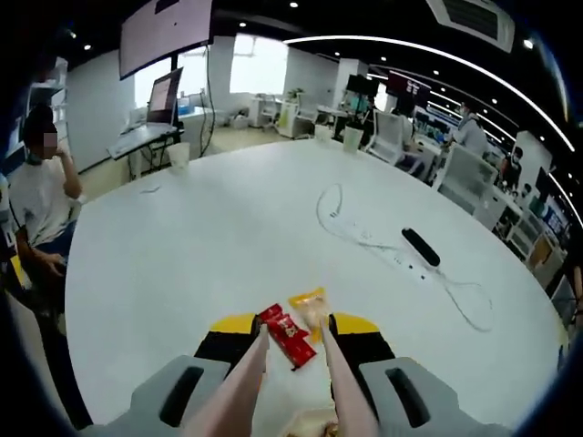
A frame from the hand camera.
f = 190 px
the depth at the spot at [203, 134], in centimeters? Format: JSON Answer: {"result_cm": 189.5}
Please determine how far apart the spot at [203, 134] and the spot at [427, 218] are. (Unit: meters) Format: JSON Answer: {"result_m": 2.289}
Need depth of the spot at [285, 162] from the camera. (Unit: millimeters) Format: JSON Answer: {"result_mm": 609}
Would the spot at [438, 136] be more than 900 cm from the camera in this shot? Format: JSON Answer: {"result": false}
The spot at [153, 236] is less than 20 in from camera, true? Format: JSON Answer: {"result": true}
